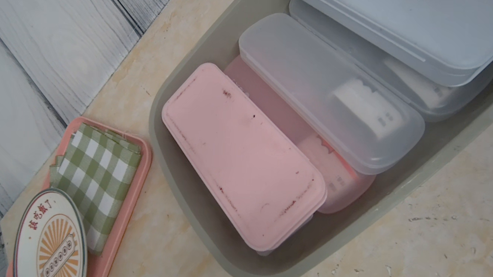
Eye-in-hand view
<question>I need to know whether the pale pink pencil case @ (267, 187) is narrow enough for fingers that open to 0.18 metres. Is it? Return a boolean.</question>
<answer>true</answer>
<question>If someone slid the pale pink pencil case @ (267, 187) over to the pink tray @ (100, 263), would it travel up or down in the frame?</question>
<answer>down</answer>
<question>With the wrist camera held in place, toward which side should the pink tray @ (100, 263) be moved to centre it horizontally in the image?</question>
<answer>right</answer>
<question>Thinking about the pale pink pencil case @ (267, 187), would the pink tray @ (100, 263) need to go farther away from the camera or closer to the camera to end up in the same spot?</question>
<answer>closer</answer>
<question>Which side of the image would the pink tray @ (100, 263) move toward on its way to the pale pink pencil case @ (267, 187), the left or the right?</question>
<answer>right</answer>
